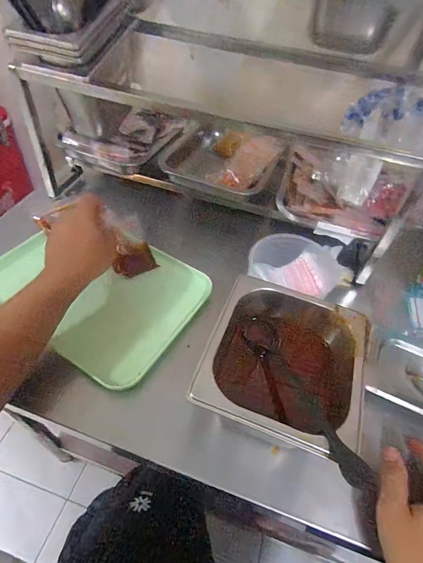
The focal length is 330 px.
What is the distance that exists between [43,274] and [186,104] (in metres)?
0.57

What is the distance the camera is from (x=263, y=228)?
0.53 metres

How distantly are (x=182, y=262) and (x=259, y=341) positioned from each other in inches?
7.83

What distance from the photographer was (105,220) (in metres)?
0.50

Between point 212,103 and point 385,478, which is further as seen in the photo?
point 212,103

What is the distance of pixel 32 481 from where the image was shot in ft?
3.31

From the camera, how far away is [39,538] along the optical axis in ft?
3.04

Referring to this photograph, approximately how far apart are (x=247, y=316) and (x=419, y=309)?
11.14 inches

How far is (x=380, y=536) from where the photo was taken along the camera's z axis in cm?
30.2

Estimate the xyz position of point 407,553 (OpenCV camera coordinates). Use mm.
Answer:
(171, 237, 284)

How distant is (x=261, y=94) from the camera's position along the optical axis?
0.73 meters

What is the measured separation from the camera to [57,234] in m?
0.41

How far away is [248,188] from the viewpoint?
554 millimetres

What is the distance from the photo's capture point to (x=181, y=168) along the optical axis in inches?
23.47

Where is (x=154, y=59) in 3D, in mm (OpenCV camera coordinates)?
(-121, -471, 688)

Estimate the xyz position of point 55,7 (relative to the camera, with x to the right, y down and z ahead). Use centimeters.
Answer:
(-20.3, -35.6, 42.2)

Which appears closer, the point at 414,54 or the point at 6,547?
the point at 414,54

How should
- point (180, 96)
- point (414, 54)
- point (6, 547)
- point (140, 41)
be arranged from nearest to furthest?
point (414, 54)
point (140, 41)
point (180, 96)
point (6, 547)

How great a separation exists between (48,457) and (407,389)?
1.09 meters

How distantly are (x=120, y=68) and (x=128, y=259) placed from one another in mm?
314

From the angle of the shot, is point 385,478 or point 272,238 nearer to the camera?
point 385,478

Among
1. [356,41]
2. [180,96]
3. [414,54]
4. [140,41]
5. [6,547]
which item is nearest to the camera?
[356,41]

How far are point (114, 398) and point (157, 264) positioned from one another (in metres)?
0.21
